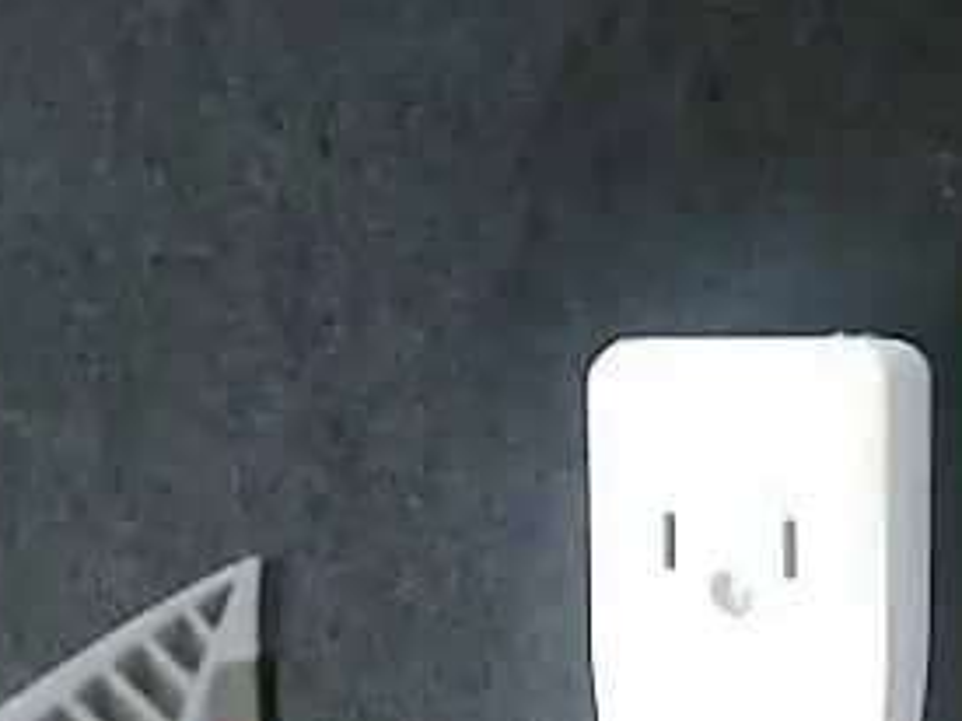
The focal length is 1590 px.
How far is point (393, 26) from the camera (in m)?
0.211
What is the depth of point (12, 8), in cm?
25.0
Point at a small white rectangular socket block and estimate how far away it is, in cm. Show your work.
Pixel: (757, 460)
Opposite edges: (592, 624), (925, 624)
Apparent span = 925 - 592 = 333 px
True span: about 3.2 cm
Depth = focal length * true span / apparent span = 1590 * 3.2 / 333 = 15.3 cm
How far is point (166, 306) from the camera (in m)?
0.227
